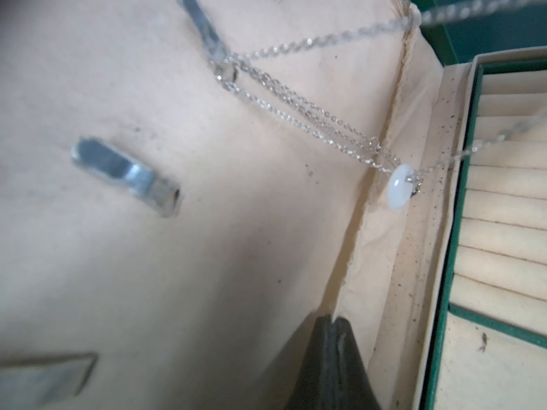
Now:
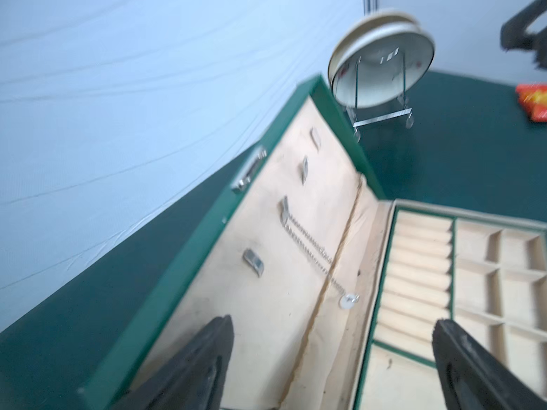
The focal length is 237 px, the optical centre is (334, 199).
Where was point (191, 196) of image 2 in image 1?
hidden
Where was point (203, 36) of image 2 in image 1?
out of view
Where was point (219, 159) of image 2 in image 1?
hidden
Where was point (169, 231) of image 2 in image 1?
hidden
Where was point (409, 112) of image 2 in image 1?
out of view
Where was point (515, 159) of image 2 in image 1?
out of view
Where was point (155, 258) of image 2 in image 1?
hidden
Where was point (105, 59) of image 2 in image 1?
out of view
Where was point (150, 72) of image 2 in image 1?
out of view
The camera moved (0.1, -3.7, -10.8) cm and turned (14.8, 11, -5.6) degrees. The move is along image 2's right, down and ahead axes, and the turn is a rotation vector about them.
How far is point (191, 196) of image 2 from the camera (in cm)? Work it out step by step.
Same point in image 1: hidden, so can't triangulate
Estimated depth ~ 44.0 cm
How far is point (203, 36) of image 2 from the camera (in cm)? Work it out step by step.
Same point in image 1: out of view, so can't triangulate
Estimated depth ~ 39.1 cm
